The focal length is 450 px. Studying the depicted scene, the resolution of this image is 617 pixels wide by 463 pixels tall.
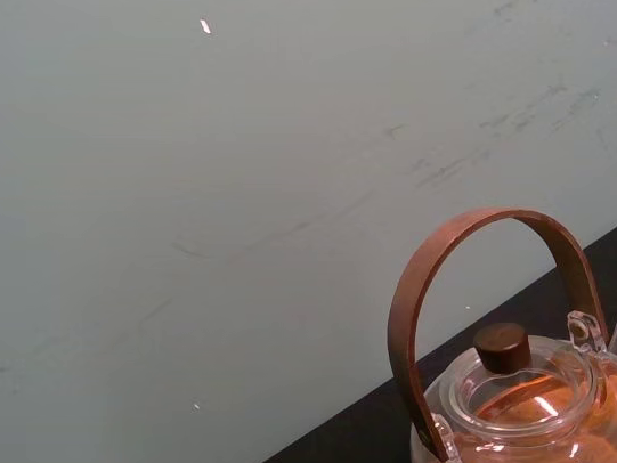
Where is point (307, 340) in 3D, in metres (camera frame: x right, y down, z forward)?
(-0.001, 0.104, 0.434)

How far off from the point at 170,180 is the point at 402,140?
0.684ft

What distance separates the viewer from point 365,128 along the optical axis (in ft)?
1.334

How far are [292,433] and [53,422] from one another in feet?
0.711

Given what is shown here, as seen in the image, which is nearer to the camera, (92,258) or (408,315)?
(408,315)

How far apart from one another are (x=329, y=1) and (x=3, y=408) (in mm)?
440

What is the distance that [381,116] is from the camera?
40.8 centimetres

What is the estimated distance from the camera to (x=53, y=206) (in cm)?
36.4

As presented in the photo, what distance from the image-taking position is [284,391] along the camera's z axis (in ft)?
1.446

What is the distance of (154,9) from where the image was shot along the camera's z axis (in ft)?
1.156

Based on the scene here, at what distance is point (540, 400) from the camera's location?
21.2 centimetres

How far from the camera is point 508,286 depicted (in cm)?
46.8

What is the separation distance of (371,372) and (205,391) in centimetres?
16.3

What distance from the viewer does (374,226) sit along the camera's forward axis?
42.5 cm

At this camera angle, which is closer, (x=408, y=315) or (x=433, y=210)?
(x=408, y=315)

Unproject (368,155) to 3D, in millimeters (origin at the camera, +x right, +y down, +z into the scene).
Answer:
(55, -69, 411)

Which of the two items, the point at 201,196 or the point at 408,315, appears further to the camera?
the point at 201,196

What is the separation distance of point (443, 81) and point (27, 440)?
0.489 m

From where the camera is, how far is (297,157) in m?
0.398

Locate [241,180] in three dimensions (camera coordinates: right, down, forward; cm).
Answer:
(-5.8, -4.4, 39.2)

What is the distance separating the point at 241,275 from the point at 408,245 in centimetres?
16.3
